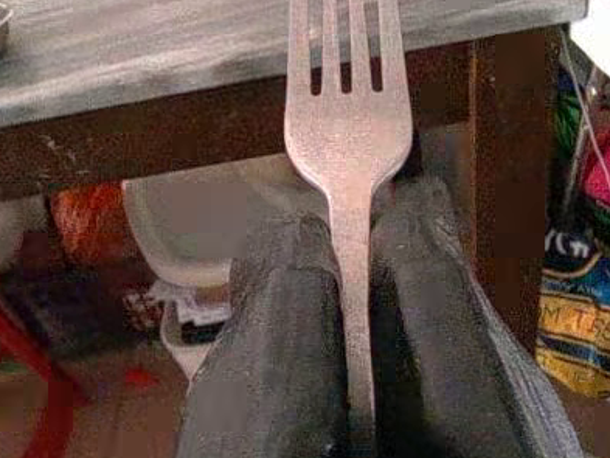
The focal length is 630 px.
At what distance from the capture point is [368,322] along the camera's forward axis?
84 millimetres

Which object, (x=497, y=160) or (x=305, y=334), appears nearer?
(x=305, y=334)

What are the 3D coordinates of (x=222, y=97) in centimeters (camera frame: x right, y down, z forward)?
(-5.7, -9.0, 42.6)

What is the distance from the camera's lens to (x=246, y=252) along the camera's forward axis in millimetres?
89

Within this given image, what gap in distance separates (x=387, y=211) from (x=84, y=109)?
0.366 metres

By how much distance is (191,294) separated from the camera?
0.916m

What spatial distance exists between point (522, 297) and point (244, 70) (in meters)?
0.350

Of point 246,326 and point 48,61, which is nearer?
point 246,326

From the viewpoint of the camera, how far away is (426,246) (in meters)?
0.083

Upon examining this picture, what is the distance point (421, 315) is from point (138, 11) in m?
0.518

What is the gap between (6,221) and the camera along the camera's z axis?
3.697 feet

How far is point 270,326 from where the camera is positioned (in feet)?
0.219

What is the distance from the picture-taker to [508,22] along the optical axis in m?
0.399

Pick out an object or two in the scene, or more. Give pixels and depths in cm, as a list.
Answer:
- fork [348, 131]: 10.8 cm

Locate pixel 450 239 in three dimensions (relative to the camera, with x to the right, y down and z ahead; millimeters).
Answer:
(20, 1, 85)

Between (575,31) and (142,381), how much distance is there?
3.200ft

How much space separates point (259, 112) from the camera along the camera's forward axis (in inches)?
17.44

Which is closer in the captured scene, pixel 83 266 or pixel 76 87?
pixel 76 87
